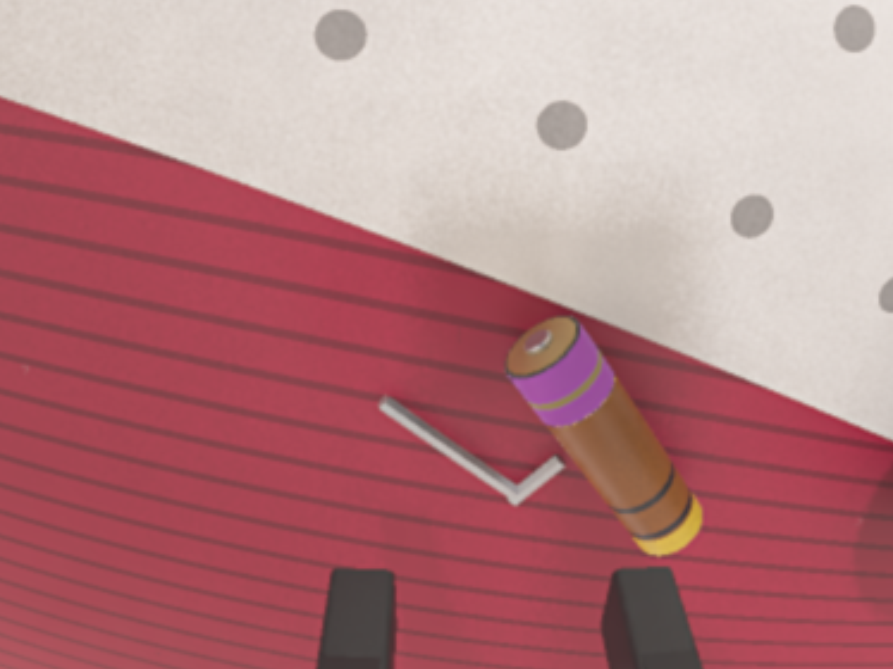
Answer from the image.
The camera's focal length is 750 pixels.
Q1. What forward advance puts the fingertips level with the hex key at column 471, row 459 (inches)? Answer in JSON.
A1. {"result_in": 1.4}

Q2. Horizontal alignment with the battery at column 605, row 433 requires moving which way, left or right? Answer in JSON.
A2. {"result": "right"}

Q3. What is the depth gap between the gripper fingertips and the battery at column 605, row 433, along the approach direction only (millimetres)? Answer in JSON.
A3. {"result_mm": 23}

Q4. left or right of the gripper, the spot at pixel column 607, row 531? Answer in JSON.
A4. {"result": "right"}

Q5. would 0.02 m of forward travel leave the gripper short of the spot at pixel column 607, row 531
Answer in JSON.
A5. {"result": true}

